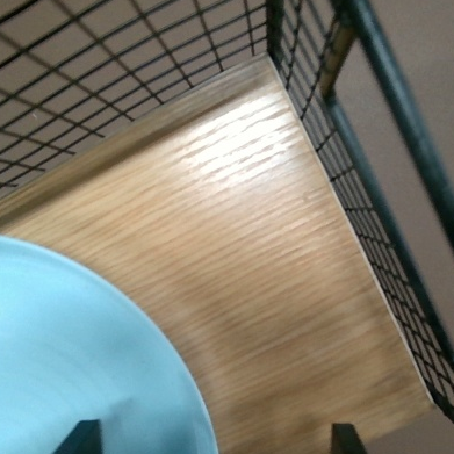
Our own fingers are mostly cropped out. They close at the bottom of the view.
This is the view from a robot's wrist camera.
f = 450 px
Looking at the image, is the wooden board at (259,251) situated on the gripper's left or right?
Right

how much do we shift the wrist sideways to center the fingers on the light blue plate at (5,368)
No need to be exact.
0.08 m to the left

Tell me how far into the scene the wooden board at (259,251) sits, measured from the camera. No need to be exact.
Around 0.17 m

